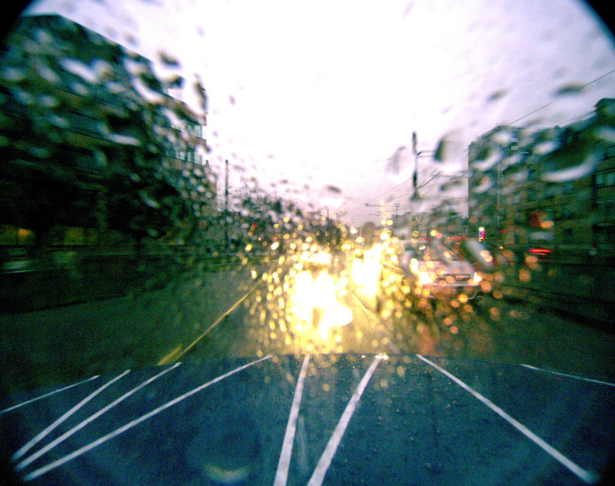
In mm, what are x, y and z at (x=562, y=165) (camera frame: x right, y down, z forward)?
(36603, -11462, 31143)

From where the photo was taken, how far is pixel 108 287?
8052 millimetres

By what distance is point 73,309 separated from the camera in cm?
531

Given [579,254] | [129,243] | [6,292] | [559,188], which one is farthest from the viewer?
[559,188]

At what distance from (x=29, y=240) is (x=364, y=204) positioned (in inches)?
1371

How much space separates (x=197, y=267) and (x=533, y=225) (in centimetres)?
4881

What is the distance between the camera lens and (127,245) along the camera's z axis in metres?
22.7

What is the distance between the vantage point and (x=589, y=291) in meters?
4.28

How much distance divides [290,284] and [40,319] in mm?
6757

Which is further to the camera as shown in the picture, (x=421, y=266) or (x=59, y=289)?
(x=59, y=289)

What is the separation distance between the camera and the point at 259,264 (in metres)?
17.0

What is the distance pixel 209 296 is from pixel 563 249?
46.4 m

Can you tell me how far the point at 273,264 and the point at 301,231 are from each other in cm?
4749

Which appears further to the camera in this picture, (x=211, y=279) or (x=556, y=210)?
(x=556, y=210)

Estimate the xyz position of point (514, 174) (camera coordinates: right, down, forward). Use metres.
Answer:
(36.30, -12.56, 38.17)

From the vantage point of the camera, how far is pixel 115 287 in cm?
816

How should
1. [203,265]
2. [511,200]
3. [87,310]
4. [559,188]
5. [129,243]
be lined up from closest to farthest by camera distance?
1. [87,310]
2. [203,265]
3. [129,243]
4. [559,188]
5. [511,200]

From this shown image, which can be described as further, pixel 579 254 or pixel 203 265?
pixel 579 254

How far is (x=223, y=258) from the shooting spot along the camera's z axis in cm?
2288

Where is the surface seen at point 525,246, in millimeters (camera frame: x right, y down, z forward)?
(33507, 144, 33353)

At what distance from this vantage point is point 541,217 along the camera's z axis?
111ft

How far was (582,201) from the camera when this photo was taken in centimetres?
2871

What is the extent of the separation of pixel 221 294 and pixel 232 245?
149ft
